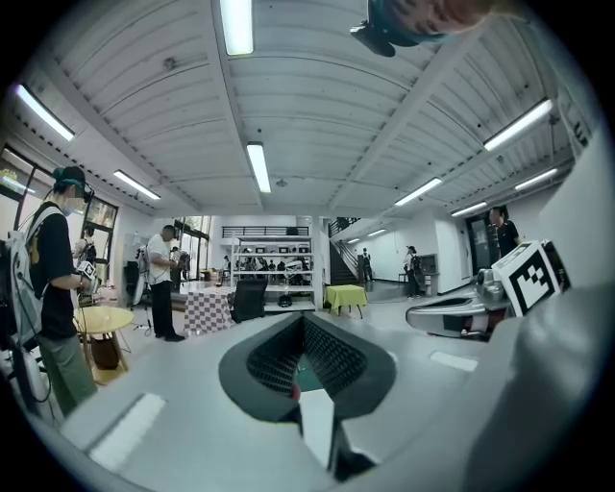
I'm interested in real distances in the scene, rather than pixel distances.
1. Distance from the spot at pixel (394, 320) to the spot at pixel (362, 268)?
323.4 cm
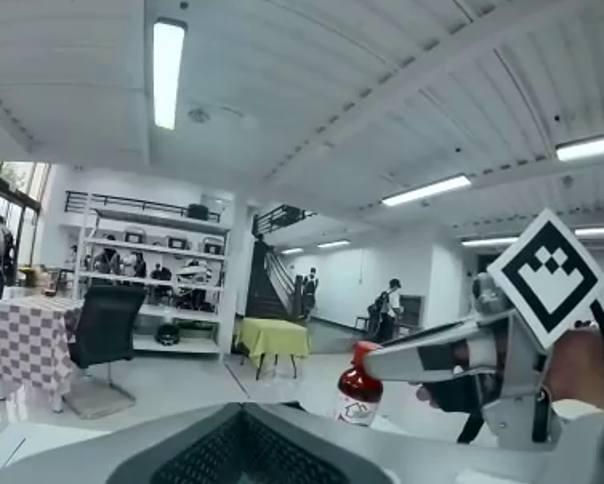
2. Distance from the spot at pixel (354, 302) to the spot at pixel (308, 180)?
332.5 cm
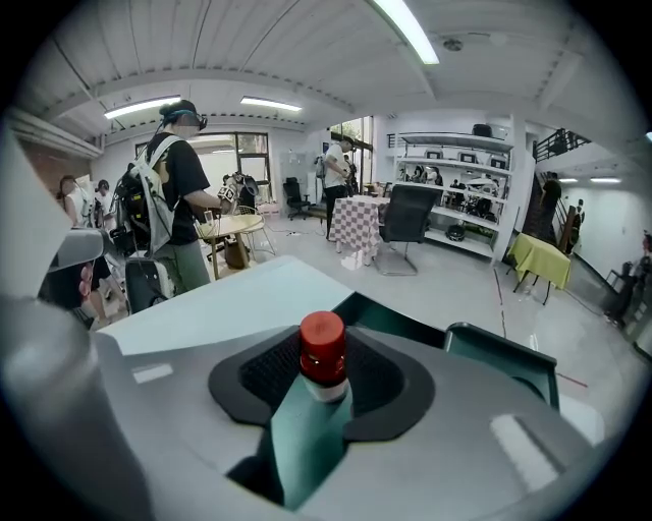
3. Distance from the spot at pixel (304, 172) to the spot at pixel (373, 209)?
358.7 cm
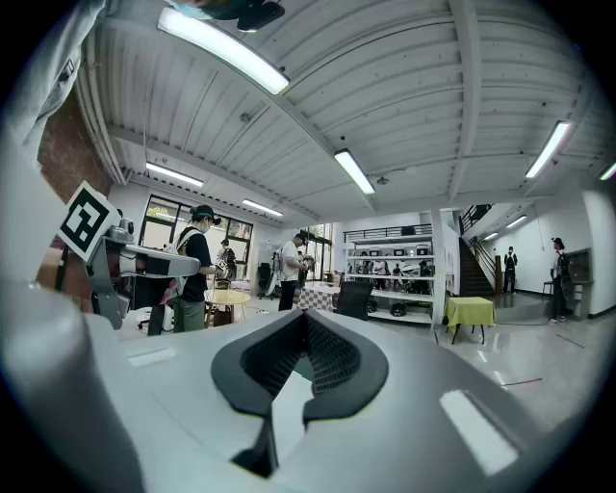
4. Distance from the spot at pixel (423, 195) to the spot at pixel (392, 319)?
292.5 cm
